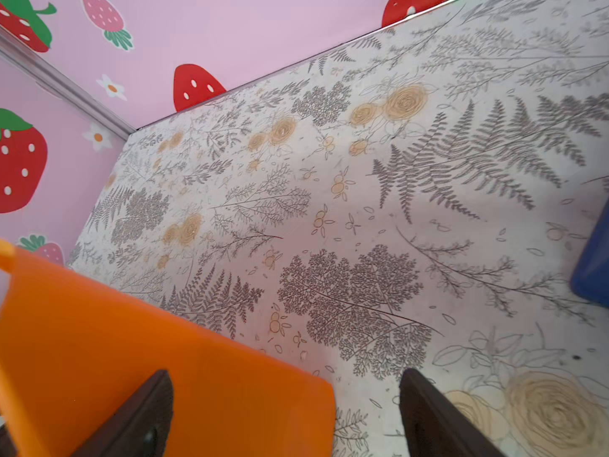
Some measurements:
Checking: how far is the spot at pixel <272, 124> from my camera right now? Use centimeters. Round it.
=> 37
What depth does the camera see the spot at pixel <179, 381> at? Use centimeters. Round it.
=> 10
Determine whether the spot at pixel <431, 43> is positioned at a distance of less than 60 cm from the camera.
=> Yes
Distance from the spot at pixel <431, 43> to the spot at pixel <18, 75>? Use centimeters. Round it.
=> 76
